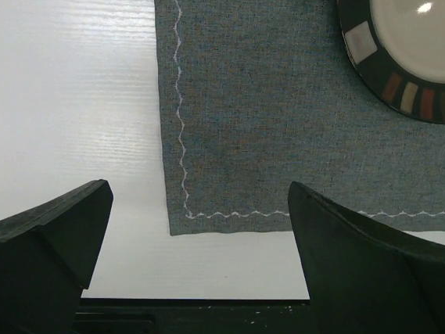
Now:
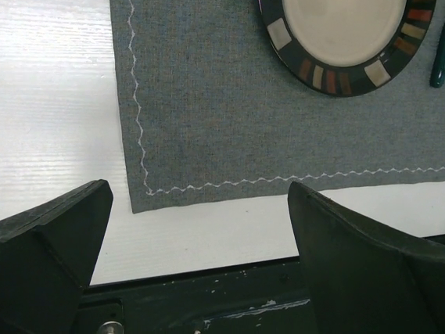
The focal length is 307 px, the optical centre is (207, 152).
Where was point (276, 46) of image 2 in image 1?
[355, 59]
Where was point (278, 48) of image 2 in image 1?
[356, 62]
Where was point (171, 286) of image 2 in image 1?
[207, 311]
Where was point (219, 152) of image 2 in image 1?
[271, 178]
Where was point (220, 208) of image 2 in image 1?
[268, 239]
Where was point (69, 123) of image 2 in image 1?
[108, 139]
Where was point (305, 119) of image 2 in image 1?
[385, 146]
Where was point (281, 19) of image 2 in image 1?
[365, 23]
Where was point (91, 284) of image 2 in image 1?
[125, 297]
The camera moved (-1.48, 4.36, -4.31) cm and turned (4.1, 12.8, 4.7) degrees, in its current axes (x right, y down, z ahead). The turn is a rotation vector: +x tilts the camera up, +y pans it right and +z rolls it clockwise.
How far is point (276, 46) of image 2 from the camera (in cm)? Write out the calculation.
Match in image 1: (355, 59)
Lens distortion: small
With the camera's turn undone = (355, 59) rotated by (-4.1, -12.8, -4.7) degrees = (269, 80)
Disparity in y = 80 - 46 = 34 px
Pixels from centre = 80 - 152 = -72 px
Depth = (focal length * move down - pixels from centre * move ahead) / disparity = (307 * 4.36 - (-72) * (-4.31)) / 34 = (1338.52 - 310.32) / 34 = 1028.2 / 34 = 30.2 cm
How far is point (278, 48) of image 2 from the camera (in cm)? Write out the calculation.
Match in image 1: (356, 62)
Lens distortion: small
With the camera's turn undone = (356, 62) rotated by (-4.1, -12.8, -4.7) degrees = (270, 83)
Disparity in y = 83 - 48 = 35 px
Pixels from centre = 83 - 152 = -69 px
Depth = (focal length * move down - pixels from centre * move ahead) / disparity = (307 * 4.36 - (-69) * (-4.31)) / 35 = (1338.52 - 297.39) / 35 = 1041.13 / 35 = 29.7 cm
